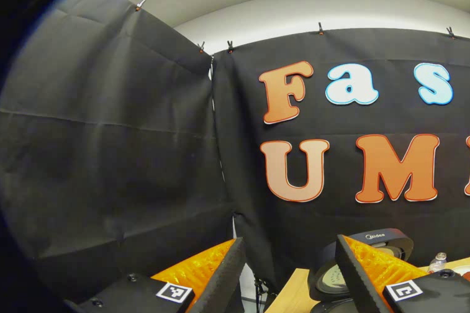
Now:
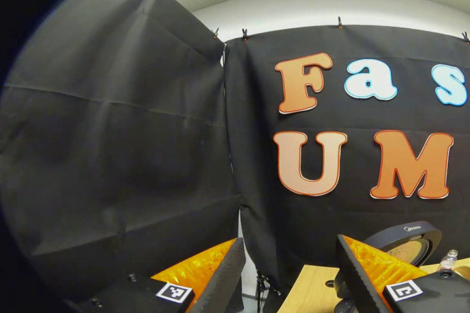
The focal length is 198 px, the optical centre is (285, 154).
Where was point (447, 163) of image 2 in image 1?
[434, 164]
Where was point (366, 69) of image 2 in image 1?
[347, 74]
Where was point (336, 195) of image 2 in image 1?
[323, 201]
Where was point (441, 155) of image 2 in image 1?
[426, 156]
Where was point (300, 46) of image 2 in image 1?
[282, 55]
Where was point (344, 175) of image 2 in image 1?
[329, 181]
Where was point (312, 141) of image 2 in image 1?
[296, 149]
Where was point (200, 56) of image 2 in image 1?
[187, 71]
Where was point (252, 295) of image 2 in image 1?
[251, 299]
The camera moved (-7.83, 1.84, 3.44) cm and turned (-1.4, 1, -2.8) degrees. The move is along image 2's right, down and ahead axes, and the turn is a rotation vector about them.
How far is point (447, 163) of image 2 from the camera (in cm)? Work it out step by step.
Match in image 1: (434, 164)
Lens distortion: too large to triangulate
Depth by eye ≈ 63.5 cm
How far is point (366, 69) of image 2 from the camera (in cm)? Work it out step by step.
Match in image 1: (347, 74)
Lens distortion: too large to triangulate
Depth by eye ≈ 78.1 cm
